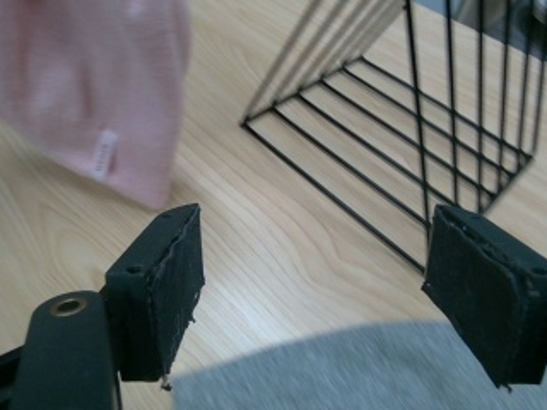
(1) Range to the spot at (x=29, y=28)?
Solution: Around 21.2 cm.
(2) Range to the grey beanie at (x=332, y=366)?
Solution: Around 20.4 cm.
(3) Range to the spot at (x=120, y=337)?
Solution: Around 6.8 cm.
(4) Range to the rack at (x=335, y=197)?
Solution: Around 27.4 cm.
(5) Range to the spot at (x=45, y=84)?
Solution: Around 23.1 cm.
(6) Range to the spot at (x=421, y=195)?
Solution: Around 28.0 cm.
